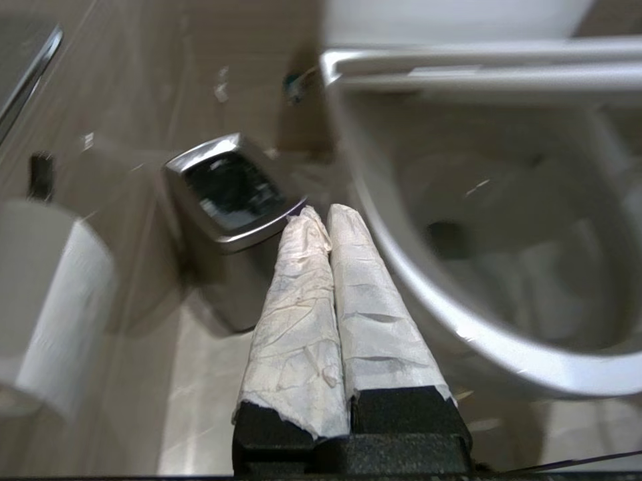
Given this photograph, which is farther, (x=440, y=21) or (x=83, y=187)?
(x=440, y=21)

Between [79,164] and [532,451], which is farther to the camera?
[532,451]

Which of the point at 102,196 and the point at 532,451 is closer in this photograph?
the point at 102,196

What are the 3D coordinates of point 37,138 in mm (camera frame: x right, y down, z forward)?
(-231, -83, 333)

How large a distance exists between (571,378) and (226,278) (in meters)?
0.486

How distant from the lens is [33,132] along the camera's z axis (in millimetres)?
329

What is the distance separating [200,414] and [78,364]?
21.80 inches

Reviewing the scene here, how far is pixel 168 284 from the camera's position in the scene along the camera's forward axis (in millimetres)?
756

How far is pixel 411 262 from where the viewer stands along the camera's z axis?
1.497 feet

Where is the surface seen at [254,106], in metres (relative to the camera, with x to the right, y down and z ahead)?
(-0.168, -0.335, 1.077)

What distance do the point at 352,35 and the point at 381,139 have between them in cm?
22.8

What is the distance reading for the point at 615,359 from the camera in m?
0.396

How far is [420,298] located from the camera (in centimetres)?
44.3

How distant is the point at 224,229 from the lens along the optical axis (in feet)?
2.109

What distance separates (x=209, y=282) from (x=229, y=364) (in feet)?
0.540

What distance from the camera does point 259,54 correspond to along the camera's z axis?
97.1 cm

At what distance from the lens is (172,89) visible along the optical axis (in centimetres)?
81.0
